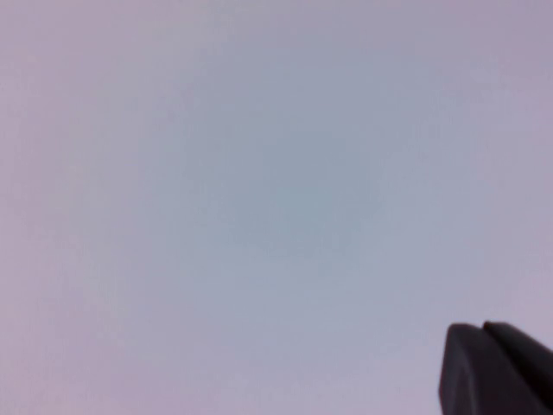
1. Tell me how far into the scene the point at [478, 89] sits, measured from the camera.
0.360 m
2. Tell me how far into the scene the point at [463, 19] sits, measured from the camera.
0.355 m
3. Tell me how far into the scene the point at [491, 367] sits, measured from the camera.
0.093 m
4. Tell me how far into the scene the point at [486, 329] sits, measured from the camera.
0.111 m
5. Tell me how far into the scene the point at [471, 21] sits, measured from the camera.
0.355 m
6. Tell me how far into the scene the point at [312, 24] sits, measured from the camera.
0.361 m
